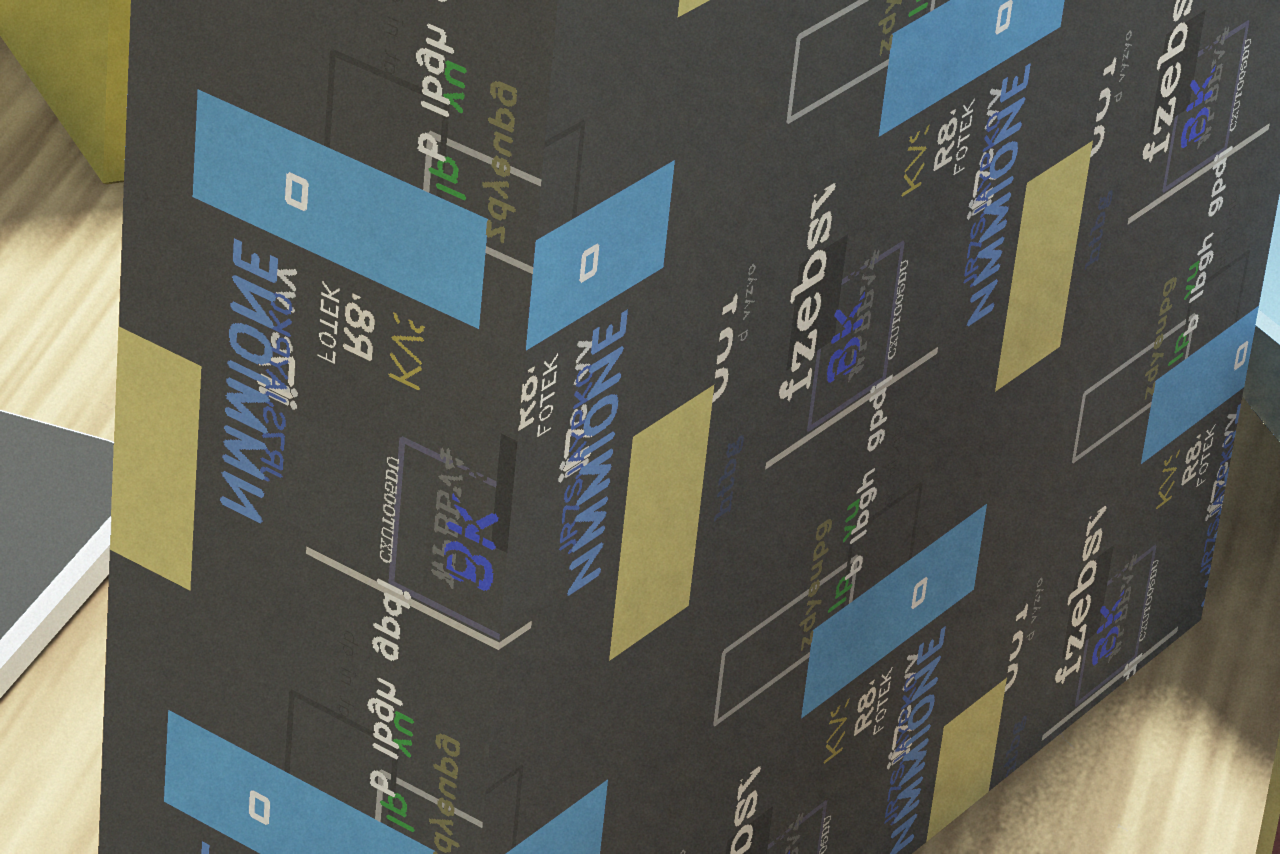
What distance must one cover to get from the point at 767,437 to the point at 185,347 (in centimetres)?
6.9

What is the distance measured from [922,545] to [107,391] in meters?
0.165

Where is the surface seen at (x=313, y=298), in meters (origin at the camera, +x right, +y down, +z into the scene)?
(-0.035, -0.014, 0.510)

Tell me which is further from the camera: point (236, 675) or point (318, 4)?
point (236, 675)

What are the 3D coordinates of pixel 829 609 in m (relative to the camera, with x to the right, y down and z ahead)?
(0.023, 0.022, 0.579)

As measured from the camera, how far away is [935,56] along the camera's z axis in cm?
54.6

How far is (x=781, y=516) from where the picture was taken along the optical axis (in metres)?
0.558

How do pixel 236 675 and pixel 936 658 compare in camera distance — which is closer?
pixel 236 675

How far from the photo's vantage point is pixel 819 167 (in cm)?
53.2

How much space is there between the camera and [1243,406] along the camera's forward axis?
737mm

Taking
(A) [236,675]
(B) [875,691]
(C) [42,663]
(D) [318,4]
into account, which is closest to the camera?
(D) [318,4]

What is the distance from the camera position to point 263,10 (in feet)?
1.633

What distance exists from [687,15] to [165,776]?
12.0 centimetres

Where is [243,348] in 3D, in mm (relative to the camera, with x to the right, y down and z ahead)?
(-43, -9, 520)

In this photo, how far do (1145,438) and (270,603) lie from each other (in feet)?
0.507

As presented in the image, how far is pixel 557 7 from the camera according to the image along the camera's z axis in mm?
473

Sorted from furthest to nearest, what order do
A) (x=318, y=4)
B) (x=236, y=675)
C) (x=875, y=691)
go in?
(x=875, y=691) > (x=236, y=675) > (x=318, y=4)

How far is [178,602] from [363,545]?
1.28 inches

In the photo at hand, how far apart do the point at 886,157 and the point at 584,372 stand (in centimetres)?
5.8

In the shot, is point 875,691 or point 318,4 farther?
point 875,691

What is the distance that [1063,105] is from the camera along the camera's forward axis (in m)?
0.579

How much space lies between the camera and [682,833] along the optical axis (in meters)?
0.569

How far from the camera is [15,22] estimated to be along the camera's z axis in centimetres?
79.3
